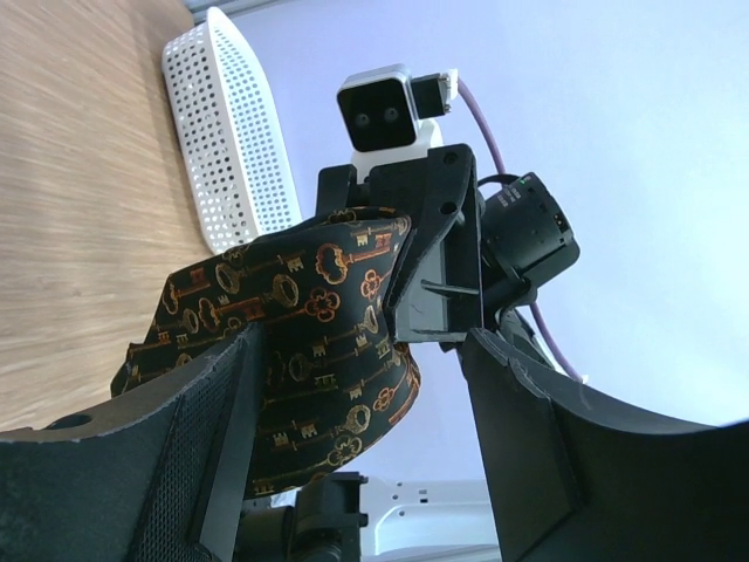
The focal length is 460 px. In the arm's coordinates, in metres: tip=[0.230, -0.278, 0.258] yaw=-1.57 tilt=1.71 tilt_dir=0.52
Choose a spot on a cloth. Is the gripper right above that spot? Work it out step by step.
Cloth: at (313, 280)
Going straight down, the gripper lands at: (365, 339)
Offset right in the picture ≈ -0.026 m
Offset up in the picture ≈ -0.007 m, ignoring height (the point only appears above the landing spot because of the viewpoint)
Picture right, in the arm's axes = (cos(yaw), sin(yaw)) = (cos(-1.57), sin(-1.57)) = (0.001, -1.000)
Picture up, in the arm's axes = (-sin(yaw), cos(yaw)) = (1.000, 0.001)
Move = offset right × picture right + offset up × picture up = -0.026 × (0.001, -1.000) + (-0.007) × (1.000, 0.001) = (-0.007, 0.026) m
Target = tip + move = (0.230, -0.278) + (-0.007, 0.026) = (0.223, -0.252) m
Length of the move = √((-0.007)² + 0.026²) = 0.027 m
Lined up (within 0.02 m)? 0.027 ≥ 0.02, so no
